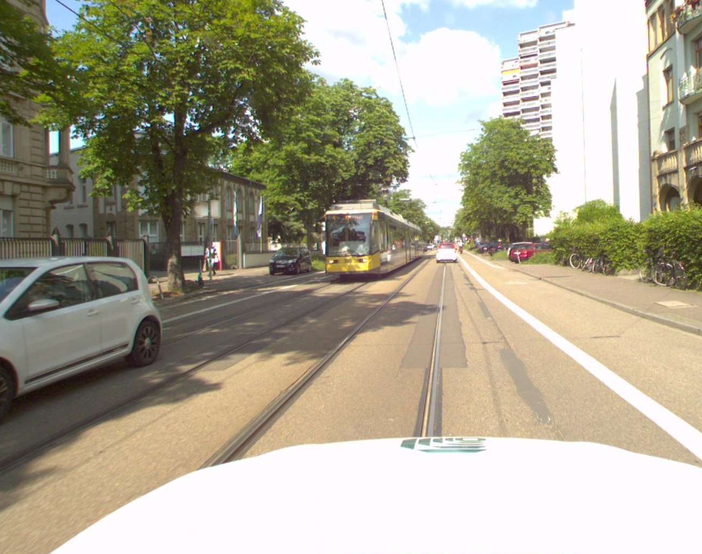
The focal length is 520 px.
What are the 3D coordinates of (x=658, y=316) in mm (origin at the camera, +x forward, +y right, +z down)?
(8904, 5677, 733)

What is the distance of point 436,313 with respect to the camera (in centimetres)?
1116

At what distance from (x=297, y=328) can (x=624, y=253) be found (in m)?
14.0

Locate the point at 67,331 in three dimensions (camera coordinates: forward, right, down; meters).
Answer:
(6.08, -2.87, 0.54)

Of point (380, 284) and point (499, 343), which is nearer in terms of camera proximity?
point (499, 343)

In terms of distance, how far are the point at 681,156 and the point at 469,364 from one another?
785 inches

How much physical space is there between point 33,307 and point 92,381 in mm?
1526

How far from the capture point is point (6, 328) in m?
5.40

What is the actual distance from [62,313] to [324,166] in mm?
31606

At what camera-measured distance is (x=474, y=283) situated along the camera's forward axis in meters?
19.2

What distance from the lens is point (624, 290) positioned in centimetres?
1375

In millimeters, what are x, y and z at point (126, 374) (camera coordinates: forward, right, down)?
(7179, -2702, 1169)

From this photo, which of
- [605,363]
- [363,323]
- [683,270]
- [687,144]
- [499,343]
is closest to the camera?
[605,363]

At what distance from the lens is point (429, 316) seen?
423 inches

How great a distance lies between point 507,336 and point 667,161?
19262 millimetres

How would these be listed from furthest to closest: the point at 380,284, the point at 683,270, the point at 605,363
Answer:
the point at 380,284, the point at 683,270, the point at 605,363

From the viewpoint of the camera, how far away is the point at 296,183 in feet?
124

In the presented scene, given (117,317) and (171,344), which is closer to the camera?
(117,317)

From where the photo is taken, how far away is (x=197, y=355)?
823 cm

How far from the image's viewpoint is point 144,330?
24.5 feet

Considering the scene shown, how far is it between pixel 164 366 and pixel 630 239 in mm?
16969

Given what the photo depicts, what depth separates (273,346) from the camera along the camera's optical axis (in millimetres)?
8491

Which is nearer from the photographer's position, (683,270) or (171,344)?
(171,344)
